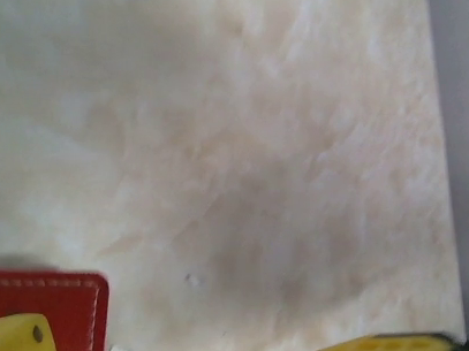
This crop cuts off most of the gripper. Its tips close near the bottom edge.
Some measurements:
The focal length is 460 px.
Along the approach vector, what's the offset from the TCP to the small red leather-like folding wallet? No need to be exact. Tell me briefly. The small red leather-like folding wallet is 2 cm ahead.
In order to align with the small red leather-like folding wallet, should the arm translate left or right? Tell me briefly. My answer: left.
